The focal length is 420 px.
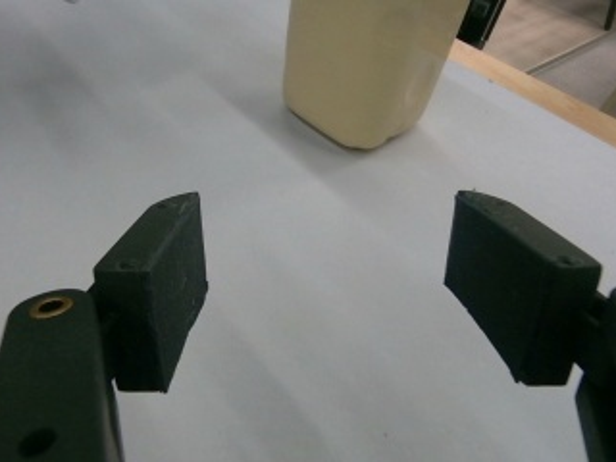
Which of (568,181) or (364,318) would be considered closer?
(364,318)

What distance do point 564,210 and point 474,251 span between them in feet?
0.70

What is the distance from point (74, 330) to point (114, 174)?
19.0cm

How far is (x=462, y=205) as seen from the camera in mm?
101

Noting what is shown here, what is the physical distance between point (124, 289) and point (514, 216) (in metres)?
0.08

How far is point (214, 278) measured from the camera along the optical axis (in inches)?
7.79

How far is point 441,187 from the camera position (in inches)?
10.55

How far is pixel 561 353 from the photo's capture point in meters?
0.08

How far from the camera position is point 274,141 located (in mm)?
274

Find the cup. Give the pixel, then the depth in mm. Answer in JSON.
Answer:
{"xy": [372, 66], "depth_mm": 230}

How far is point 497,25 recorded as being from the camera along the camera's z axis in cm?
238.1

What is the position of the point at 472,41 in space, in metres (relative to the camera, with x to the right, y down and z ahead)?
(0.752, -0.868, 1.923)

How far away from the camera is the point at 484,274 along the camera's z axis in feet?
0.31

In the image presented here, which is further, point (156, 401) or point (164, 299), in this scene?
point (156, 401)

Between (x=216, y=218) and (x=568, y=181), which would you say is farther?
(x=568, y=181)

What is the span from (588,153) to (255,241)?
271mm

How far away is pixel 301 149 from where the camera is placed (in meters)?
0.27

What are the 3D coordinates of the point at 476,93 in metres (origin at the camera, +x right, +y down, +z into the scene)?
(0.144, -0.118, 0.360)
